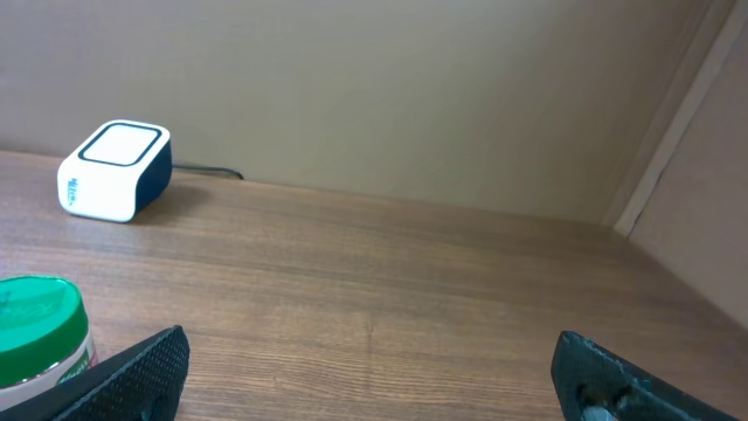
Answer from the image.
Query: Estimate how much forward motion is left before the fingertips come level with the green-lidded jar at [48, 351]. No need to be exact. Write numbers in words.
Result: Eight centimetres.
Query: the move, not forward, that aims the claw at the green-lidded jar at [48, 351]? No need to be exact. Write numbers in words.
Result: Left: eighteen centimetres / down: eight centimetres.
